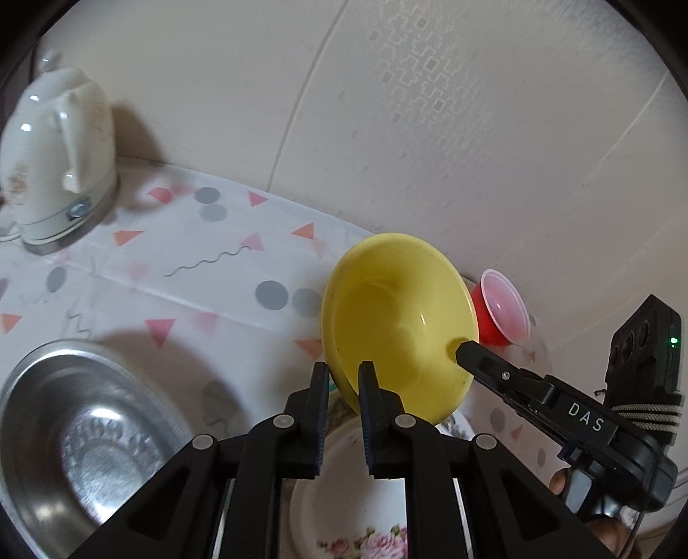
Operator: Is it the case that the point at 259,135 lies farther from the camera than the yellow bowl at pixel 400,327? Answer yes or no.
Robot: Yes.
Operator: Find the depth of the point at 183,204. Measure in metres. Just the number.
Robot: 0.238
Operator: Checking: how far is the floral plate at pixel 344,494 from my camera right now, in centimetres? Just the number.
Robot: 15.5
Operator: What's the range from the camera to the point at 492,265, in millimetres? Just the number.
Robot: 419
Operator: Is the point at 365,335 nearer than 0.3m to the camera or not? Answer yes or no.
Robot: Yes.
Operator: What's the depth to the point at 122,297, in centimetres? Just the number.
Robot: 16.6
